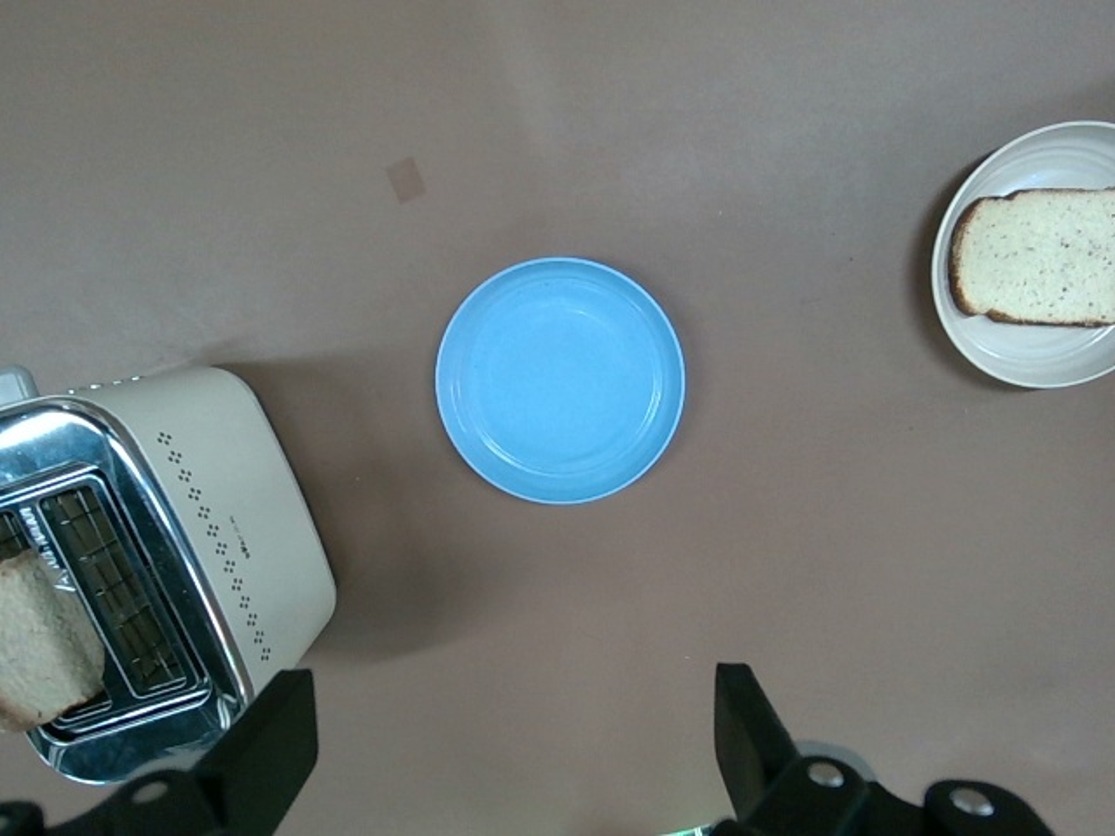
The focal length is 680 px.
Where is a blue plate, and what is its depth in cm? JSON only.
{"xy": [558, 382], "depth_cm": 55.2}
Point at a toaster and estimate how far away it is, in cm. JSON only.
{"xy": [211, 505], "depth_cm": 44.4}
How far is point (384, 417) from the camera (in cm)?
56.9
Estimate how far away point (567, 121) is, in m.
0.521
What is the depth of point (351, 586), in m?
0.600
